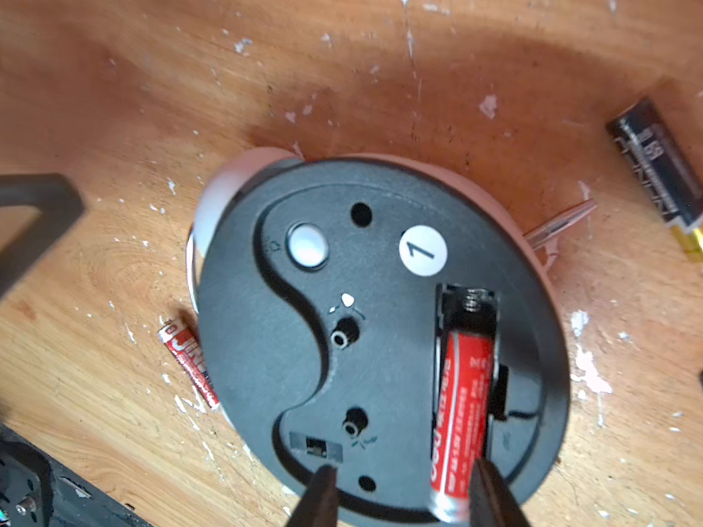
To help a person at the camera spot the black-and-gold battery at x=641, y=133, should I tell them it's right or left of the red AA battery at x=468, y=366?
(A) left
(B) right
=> (B) right
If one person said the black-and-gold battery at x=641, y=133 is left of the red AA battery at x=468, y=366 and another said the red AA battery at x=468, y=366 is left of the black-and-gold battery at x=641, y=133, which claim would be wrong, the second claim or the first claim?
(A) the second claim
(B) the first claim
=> (B) the first claim
